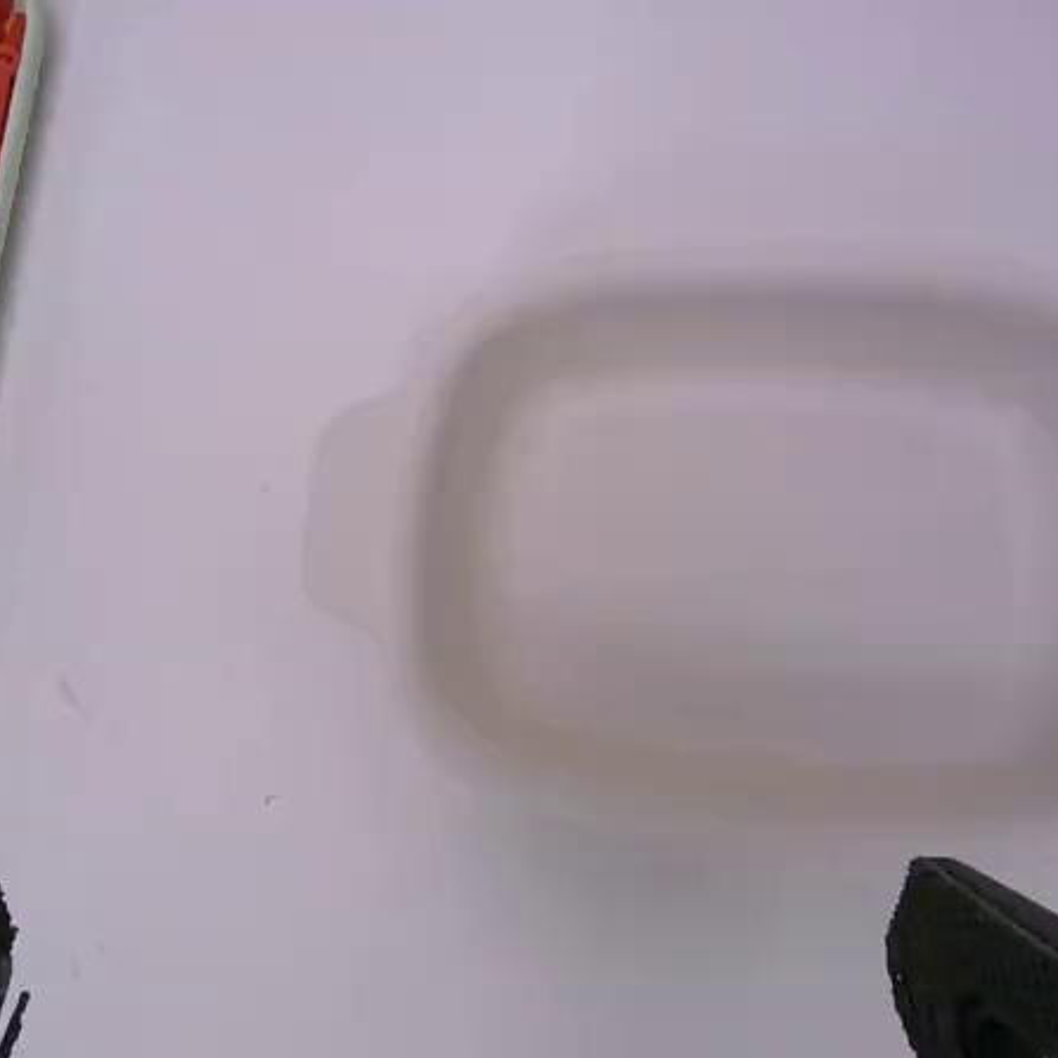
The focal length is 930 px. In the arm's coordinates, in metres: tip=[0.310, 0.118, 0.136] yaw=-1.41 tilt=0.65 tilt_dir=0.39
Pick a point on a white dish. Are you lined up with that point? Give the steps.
White dish: pixel (791, 557)
Spot straight below the gripper: (562, 808)
Gap right in the image ≈ 0.067 m
Gap up in the image ≈ 0.069 m
Image right, in the arm's axes = (cos(yaw), sin(yaw)) = (cos(-1.41), sin(-1.41)) = (0.160, -0.987)
Image up, in the arm's axes = (-sin(yaw), cos(yaw)) = (0.987, 0.160)
Move = gap right × image right + gap up × image up = 0.067 × (0.160, -0.987) + 0.069 × (0.987, 0.160) = (0.079, -0.055) m
Goal = tip + move = (0.310, 0.118) + (0.079, -0.055) = (0.389, 0.063) m
Distance to move = √(0.079² + (-0.055)²) = 0.096 m
Lined up (within 0.02 m)? 0.096 ≥ 0.02, so no
